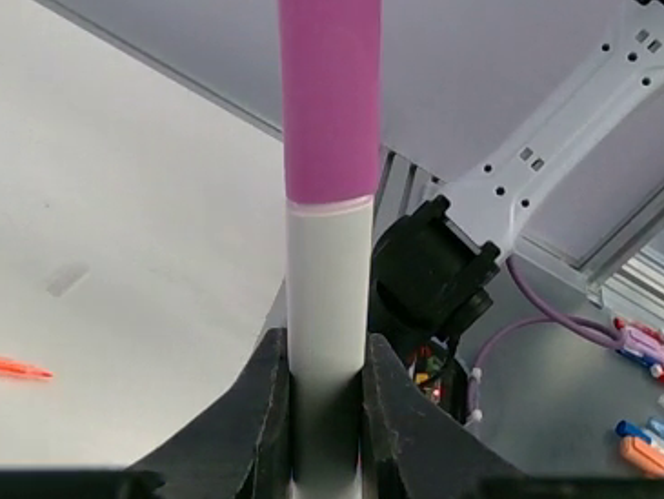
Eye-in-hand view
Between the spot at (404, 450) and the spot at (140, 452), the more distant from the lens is the spot at (140, 452).
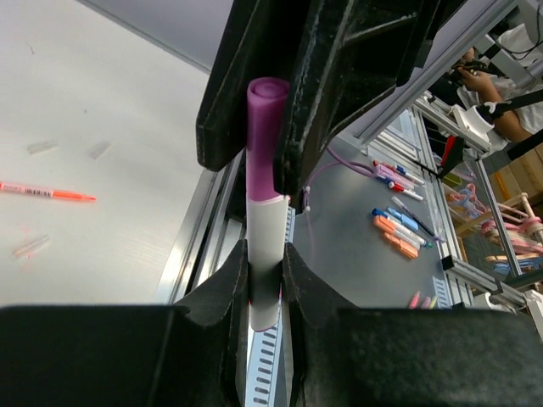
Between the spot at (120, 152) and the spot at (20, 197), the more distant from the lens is the spot at (120, 152).
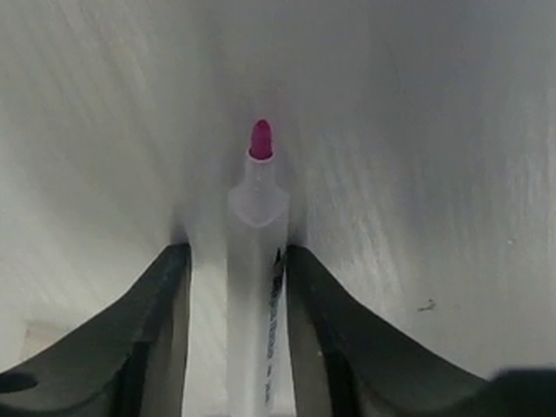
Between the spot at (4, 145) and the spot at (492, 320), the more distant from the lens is the spot at (492, 320).
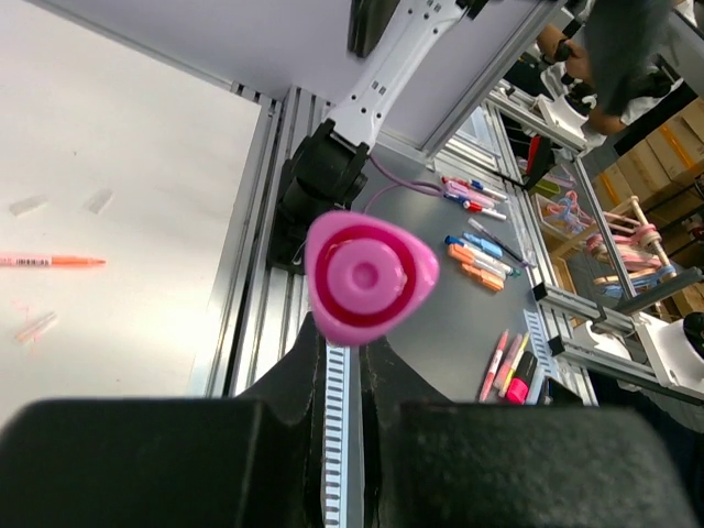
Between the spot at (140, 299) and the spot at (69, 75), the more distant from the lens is the spot at (69, 75).
